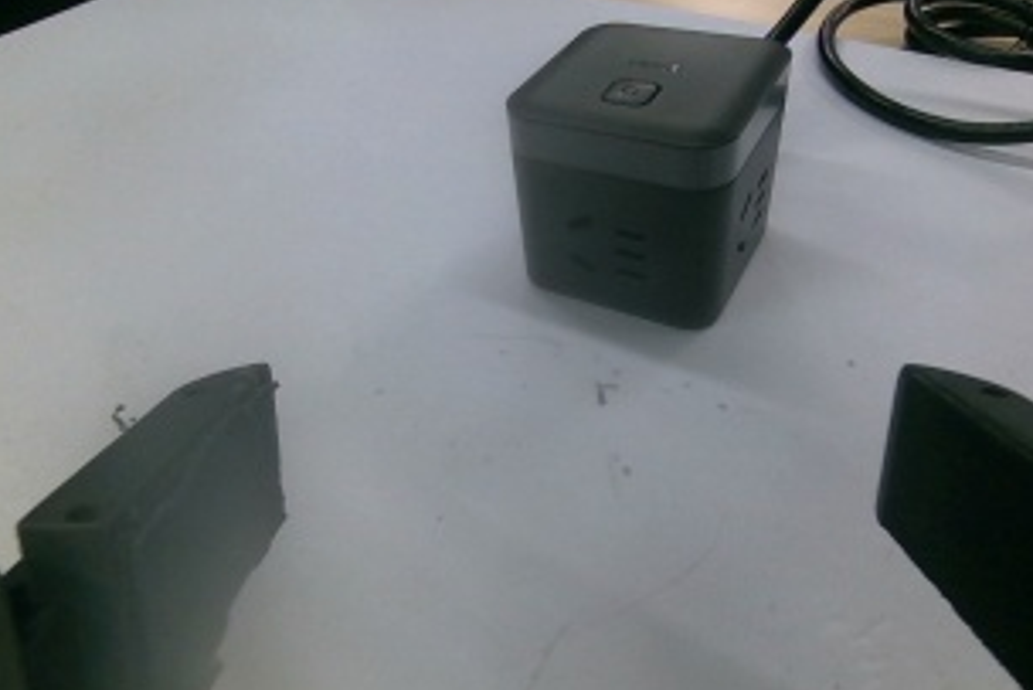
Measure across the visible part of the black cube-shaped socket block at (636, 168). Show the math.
Actual size ≈ 7.7 cm
Opposite edges: (616, 307), (657, 27)
Size in pixels = √((657 − 616)² + (307 − 27)²) = 283 px
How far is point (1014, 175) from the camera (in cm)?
23.5
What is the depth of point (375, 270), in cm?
23.5
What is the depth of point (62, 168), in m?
0.310
